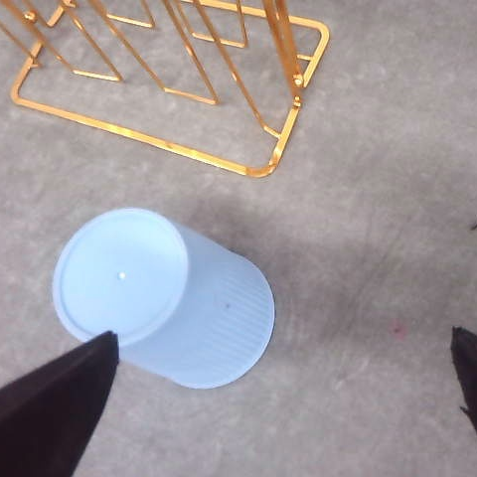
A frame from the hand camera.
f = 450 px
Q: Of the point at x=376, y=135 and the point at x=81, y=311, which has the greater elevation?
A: point at x=81, y=311
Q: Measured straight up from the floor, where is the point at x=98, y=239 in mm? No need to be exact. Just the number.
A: 106
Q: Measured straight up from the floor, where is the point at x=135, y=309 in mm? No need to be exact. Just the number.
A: 106
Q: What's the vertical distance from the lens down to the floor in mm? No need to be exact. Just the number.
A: 266
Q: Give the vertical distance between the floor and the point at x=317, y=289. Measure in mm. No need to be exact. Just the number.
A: 0
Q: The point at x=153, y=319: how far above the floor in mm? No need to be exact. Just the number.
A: 107
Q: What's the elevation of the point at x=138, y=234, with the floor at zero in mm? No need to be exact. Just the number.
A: 106
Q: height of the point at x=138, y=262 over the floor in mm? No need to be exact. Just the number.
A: 106
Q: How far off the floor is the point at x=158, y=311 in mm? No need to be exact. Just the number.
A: 107
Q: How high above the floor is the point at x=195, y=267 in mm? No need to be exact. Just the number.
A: 101
